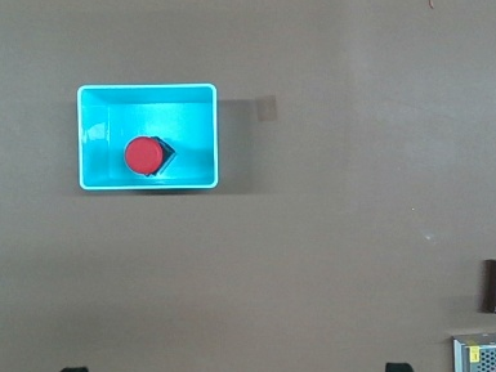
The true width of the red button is 38 millimeters.
